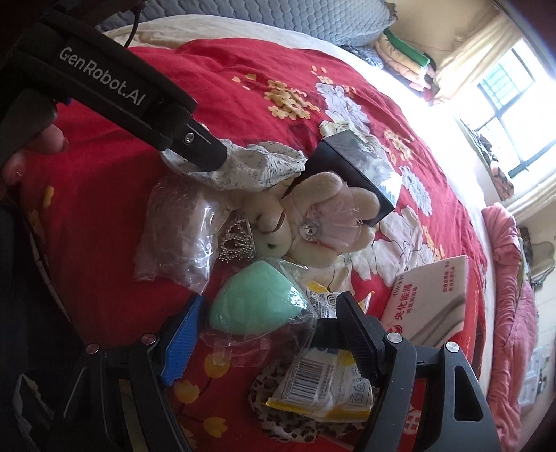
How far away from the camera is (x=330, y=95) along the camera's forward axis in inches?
13.01

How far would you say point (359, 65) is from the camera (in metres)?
0.66

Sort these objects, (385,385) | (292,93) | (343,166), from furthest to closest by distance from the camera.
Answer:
(292,93) → (343,166) → (385,385)

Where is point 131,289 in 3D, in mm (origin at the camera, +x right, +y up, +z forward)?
(-85, -31, 105)

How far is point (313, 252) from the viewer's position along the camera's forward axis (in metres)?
0.15

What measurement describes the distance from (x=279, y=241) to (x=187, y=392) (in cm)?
11.4

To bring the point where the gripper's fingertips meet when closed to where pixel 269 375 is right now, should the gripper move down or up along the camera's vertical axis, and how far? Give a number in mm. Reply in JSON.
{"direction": "down", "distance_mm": 47}

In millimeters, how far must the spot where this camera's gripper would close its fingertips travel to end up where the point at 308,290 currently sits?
35

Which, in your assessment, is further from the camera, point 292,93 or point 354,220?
point 292,93

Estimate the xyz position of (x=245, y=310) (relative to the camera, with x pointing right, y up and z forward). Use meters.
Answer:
(-0.015, -0.038, 0.107)

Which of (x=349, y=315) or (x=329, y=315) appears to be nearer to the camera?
(x=349, y=315)

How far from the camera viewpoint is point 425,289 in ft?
0.49

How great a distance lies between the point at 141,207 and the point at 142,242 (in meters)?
0.03

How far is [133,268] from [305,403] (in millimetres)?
127

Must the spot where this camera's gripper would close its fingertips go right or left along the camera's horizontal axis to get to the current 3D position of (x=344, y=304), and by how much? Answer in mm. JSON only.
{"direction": "right", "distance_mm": 35}

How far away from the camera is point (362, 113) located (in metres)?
0.37

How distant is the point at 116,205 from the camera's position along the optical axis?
0.12 metres

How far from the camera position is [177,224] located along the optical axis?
10.0 cm

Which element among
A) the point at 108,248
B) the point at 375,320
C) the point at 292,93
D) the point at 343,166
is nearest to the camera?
the point at 375,320

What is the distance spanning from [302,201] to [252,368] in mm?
112

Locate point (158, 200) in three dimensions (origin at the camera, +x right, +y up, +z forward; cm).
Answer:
(-6.6, 2.1, 10.9)

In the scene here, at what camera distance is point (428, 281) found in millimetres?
155

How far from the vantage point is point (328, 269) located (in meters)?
0.18

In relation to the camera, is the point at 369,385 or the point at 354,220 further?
the point at 354,220

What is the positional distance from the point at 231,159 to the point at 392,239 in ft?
0.65

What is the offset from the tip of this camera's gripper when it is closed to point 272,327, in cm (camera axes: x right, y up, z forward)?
(-0.2, -1.0, -2.3)

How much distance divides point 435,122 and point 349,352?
167.3 centimetres
